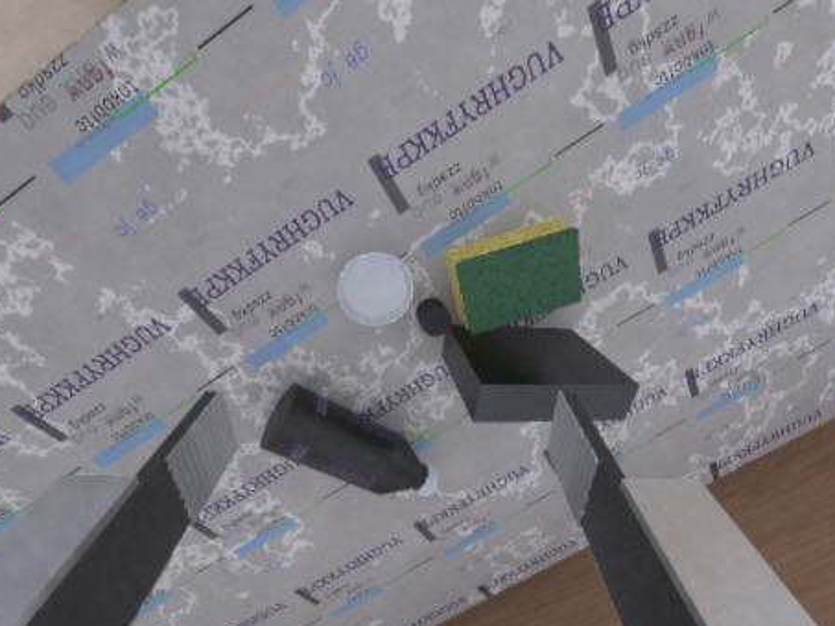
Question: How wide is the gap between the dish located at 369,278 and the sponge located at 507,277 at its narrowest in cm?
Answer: 3.2

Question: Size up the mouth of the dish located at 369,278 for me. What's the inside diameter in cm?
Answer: 5.9

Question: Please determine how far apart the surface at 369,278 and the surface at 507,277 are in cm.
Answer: 11.0

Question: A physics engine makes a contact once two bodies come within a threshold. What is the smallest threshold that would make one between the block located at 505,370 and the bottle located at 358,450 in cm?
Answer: 8.1

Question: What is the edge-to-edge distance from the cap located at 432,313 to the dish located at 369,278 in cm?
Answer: 1.0

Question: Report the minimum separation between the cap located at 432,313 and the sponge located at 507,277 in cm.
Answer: 1.0

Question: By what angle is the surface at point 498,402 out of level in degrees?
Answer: 0

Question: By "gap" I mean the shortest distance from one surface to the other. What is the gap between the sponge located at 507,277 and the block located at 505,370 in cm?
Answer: 0.8

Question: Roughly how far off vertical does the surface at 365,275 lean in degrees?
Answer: 90

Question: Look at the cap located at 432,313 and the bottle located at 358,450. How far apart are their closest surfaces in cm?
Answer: 9.8

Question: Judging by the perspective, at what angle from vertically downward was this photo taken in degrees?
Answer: 25

